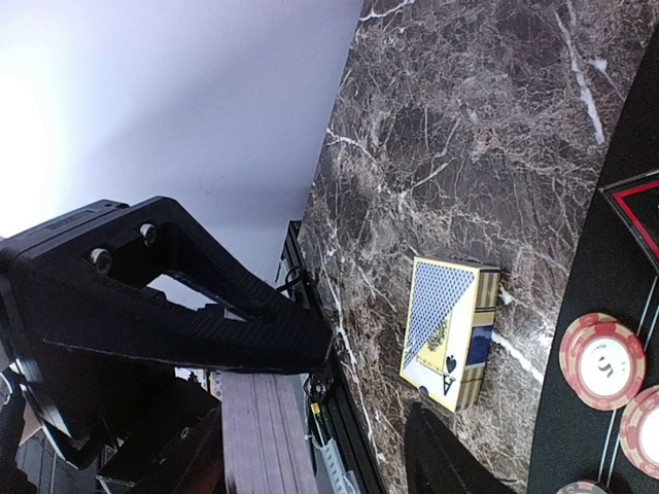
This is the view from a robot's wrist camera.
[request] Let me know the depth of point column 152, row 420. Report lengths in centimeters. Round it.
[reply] 13
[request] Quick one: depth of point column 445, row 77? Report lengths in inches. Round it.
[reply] 9
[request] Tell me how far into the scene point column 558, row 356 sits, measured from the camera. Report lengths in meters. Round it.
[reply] 0.14
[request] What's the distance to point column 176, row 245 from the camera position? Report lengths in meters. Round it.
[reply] 0.11
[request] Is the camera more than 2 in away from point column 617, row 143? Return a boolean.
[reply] true
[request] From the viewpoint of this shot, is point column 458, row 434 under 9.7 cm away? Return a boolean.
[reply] false
